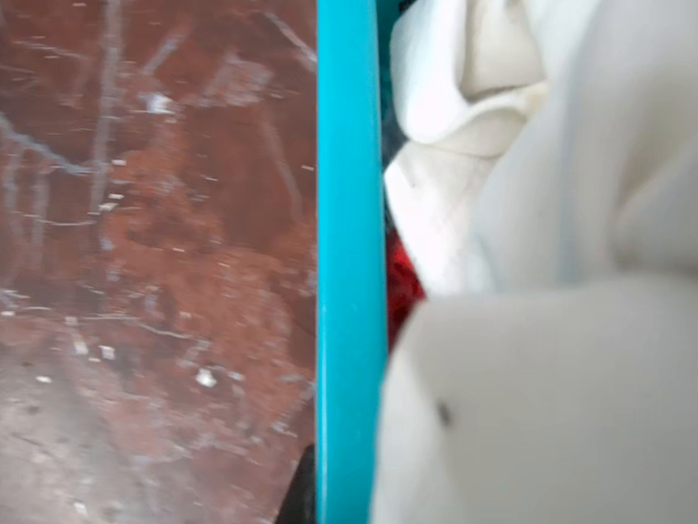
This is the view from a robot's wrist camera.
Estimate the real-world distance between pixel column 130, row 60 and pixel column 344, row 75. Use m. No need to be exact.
0.16 m
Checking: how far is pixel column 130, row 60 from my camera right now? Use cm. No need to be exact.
19 cm
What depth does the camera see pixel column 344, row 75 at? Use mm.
85 mm
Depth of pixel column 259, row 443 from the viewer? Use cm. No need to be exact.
18 cm
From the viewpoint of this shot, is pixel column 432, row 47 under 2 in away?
no
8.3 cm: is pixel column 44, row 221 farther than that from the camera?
yes
